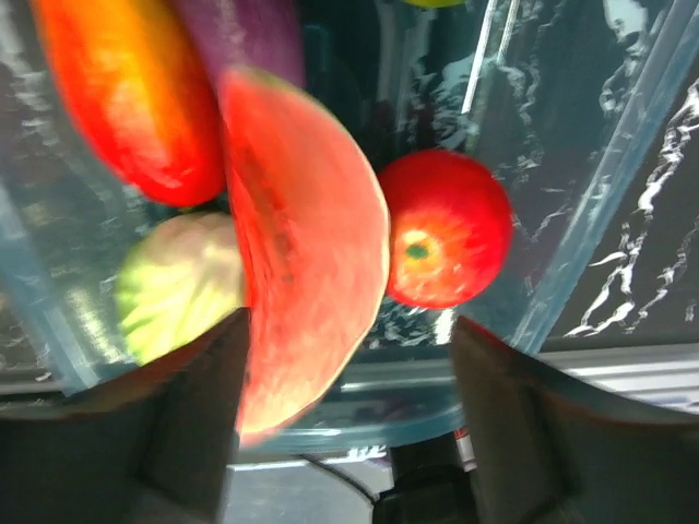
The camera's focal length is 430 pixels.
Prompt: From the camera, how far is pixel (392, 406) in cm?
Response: Approximately 37.4 cm

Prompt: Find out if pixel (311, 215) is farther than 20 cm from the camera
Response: No

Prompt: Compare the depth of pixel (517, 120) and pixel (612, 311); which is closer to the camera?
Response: Pixel (517, 120)

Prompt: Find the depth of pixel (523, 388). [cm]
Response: Approximately 8.7 cm

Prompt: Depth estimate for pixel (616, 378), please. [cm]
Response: Approximately 40.1 cm

